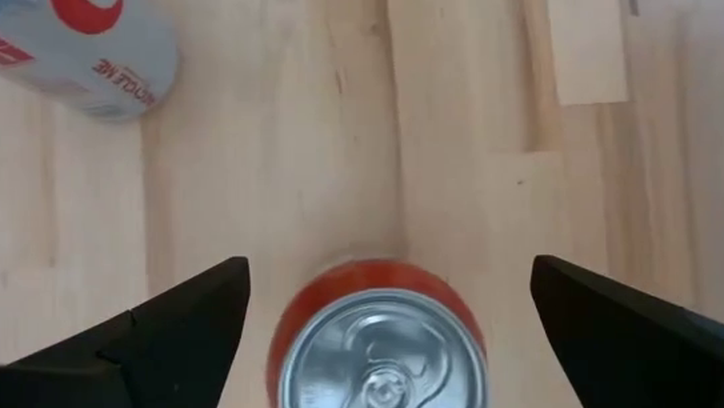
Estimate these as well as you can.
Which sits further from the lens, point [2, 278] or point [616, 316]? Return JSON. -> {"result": "point [2, 278]"}
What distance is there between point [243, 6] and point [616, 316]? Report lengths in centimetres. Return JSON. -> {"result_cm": 23.2}
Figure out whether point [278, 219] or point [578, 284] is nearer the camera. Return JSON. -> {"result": "point [578, 284]"}
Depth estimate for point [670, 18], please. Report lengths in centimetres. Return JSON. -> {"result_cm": 25.1}
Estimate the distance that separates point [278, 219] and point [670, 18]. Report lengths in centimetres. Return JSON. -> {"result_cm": 25.4}
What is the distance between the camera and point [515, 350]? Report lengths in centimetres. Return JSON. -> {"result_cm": 23.5}
